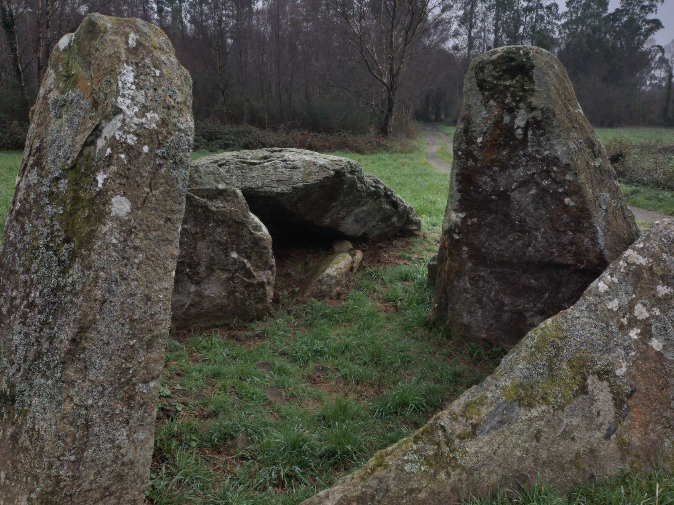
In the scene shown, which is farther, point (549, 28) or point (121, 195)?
point (549, 28)

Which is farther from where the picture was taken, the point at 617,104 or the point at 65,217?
the point at 617,104

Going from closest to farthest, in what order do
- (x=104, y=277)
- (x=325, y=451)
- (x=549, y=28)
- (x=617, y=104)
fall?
(x=104, y=277) < (x=325, y=451) < (x=617, y=104) < (x=549, y=28)

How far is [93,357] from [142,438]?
0.54 m

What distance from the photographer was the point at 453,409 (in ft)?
8.94

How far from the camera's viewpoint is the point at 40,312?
238cm

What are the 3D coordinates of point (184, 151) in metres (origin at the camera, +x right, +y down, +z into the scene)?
(-0.86, -0.57, 2.73)

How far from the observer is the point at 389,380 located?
4500mm

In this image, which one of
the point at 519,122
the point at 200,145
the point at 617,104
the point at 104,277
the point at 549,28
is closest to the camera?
the point at 104,277

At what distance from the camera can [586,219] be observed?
4.31 metres

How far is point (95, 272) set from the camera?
2.37m

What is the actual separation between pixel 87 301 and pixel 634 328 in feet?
9.84

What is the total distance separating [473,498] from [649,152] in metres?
19.1

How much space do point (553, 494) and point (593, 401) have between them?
0.55 metres

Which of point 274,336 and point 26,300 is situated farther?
point 274,336

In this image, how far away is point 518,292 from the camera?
4.70 metres

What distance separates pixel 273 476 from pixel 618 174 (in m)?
16.9

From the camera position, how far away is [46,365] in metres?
2.32

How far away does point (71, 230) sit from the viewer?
95.4 inches

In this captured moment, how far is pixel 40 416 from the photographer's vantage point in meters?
2.29

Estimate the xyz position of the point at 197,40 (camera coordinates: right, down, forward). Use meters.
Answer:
(-8.68, -13.14, 30.32)

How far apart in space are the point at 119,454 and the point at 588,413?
2527 millimetres

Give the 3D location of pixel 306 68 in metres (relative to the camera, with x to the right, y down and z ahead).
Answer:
(-2.09, -12.48, 33.32)
